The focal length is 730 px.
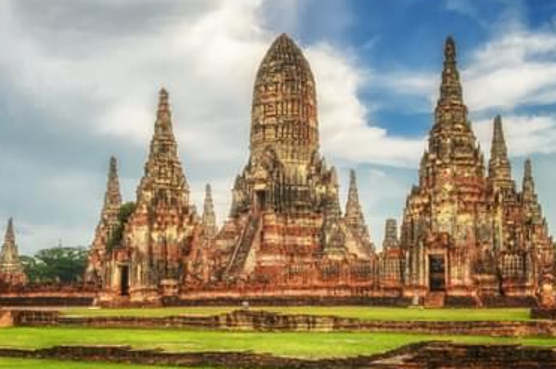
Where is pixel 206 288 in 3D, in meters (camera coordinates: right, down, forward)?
(-4.28, 6.21, 43.19)

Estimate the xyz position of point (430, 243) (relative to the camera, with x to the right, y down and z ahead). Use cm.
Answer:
(801, 311, 3808)

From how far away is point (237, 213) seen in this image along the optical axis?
56317 mm

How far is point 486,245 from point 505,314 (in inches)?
530

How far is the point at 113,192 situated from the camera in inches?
2482

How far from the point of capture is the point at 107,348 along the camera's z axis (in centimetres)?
1784

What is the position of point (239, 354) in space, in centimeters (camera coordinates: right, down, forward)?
(-86, 375, 1590)

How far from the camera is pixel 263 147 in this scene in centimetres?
5567

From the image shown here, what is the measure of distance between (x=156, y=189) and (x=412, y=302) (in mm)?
18945

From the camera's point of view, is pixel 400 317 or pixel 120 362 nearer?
pixel 120 362

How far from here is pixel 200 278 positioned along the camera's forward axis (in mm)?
45529

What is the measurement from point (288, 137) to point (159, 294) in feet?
56.2

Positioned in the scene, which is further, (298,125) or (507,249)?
(298,125)

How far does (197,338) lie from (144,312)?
14044mm

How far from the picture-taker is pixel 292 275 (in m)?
41.7

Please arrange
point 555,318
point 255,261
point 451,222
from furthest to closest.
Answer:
point 255,261
point 451,222
point 555,318

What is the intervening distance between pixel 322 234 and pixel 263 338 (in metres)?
31.5

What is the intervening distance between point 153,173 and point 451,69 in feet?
64.7

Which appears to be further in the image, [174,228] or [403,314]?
[174,228]

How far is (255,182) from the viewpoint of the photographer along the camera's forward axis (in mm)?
54609

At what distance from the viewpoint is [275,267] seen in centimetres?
4851

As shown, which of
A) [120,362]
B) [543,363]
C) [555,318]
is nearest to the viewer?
[543,363]

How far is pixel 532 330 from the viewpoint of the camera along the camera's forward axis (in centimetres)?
2033
